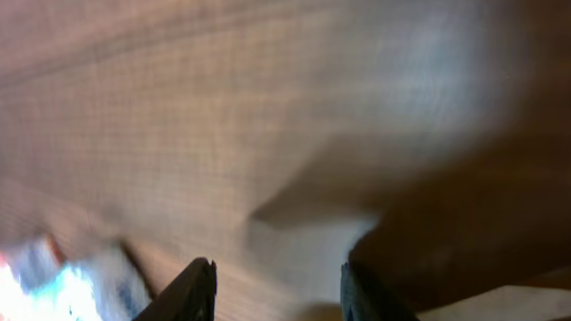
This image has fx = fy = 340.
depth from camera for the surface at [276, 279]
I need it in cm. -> 11.4
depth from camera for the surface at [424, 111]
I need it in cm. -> 7.5
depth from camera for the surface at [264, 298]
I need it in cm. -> 12.0
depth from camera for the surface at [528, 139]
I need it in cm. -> 6.7
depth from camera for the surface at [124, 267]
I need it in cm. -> 15.3
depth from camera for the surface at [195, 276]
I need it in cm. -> 7.9
